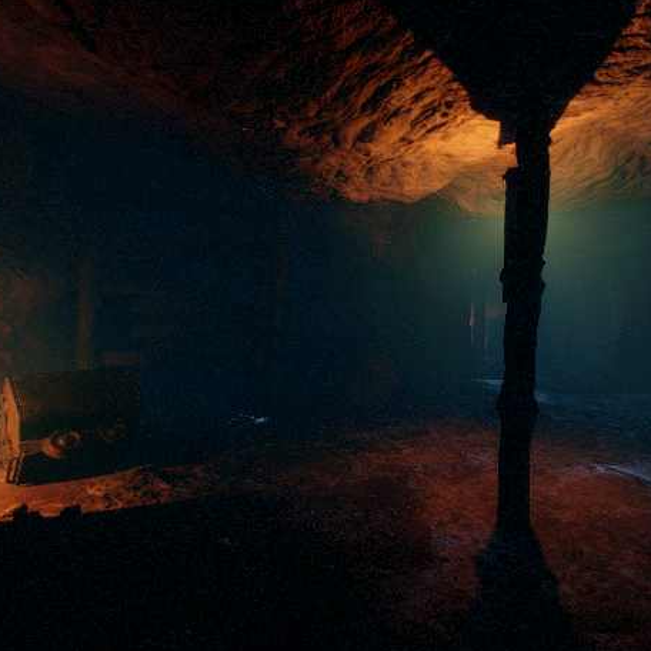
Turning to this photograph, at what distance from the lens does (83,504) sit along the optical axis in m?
5.62

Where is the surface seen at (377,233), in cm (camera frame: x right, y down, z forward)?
(125, -218, 1055)

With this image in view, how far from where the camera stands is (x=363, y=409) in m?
9.85

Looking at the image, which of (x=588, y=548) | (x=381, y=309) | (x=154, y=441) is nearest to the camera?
(x=588, y=548)

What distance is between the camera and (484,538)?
4.90 metres

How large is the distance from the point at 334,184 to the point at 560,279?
17.5 m

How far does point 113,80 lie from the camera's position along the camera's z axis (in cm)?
542

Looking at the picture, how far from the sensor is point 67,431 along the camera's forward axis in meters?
6.15

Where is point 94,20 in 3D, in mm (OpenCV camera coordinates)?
(-1796, -2401, 3657)

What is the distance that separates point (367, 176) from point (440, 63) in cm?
296

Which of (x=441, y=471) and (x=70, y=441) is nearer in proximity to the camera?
(x=70, y=441)

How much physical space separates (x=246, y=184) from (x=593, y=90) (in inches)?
234

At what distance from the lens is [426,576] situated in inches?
168

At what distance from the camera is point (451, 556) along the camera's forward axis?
459cm

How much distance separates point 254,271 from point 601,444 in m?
7.42

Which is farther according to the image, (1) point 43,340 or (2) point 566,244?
(2) point 566,244

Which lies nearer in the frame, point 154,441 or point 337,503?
point 337,503

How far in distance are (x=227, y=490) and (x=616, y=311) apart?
14.7 m

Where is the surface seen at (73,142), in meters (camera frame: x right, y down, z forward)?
(-4.44, -3.28, 8.43)

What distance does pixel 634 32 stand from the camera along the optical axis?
3.49 meters

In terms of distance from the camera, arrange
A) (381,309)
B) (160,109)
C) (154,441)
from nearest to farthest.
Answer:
(160,109) < (154,441) < (381,309)

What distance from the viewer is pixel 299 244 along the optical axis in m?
11.2

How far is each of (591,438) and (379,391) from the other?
4.31m
